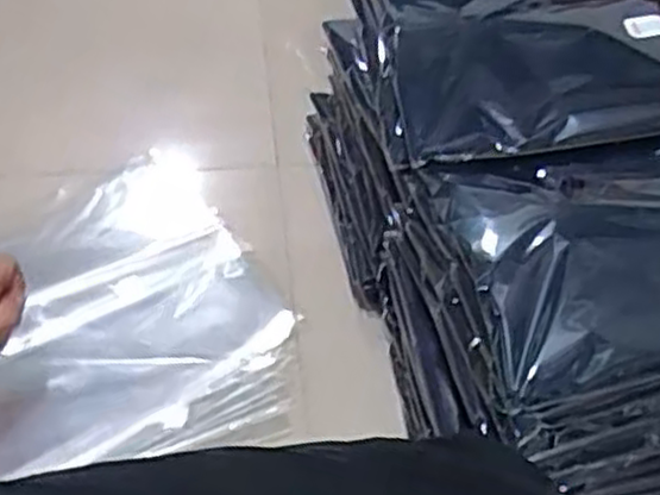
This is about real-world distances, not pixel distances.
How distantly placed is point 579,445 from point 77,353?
1.516 feet

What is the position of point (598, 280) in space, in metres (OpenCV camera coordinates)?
(0.213, 0.026, 0.667)

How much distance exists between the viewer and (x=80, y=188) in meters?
1.019

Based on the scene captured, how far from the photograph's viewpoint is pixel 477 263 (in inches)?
28.31

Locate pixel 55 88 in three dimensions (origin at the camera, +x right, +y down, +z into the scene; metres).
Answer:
(-0.373, -0.217, 1.208)

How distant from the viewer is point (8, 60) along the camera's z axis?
1192 mm

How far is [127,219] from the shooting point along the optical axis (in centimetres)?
101.3

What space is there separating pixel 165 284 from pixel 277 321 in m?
0.124

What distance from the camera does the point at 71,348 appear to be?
822 mm

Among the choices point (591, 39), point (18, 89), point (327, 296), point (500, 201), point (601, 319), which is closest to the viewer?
point (601, 319)

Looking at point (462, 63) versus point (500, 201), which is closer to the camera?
point (500, 201)

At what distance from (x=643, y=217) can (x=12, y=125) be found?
0.818 meters

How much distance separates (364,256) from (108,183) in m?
0.323

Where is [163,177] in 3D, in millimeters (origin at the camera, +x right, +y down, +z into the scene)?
(-192, -81, 1015)

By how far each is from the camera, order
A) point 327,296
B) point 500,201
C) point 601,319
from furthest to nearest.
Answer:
point 327,296 → point 500,201 → point 601,319

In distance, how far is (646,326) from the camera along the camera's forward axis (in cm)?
63.9

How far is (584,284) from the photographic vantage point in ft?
2.183

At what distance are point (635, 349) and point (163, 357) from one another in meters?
0.438

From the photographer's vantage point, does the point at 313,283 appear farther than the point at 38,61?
No

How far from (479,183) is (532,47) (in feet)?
0.479

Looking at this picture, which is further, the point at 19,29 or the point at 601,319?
the point at 19,29

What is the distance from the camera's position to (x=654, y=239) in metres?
0.681

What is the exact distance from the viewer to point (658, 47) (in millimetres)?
827
